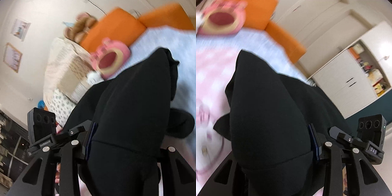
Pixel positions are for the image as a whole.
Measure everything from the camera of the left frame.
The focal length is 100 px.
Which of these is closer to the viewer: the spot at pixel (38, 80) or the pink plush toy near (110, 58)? pink plush toy near (110, 58)
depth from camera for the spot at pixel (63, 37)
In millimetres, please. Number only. 1004
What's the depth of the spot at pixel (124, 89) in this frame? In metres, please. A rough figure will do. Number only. 0.09
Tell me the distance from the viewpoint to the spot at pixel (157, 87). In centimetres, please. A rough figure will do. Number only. 8
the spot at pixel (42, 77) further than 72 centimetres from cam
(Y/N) Y
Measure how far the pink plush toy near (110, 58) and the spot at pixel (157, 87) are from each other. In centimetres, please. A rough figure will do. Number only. 65
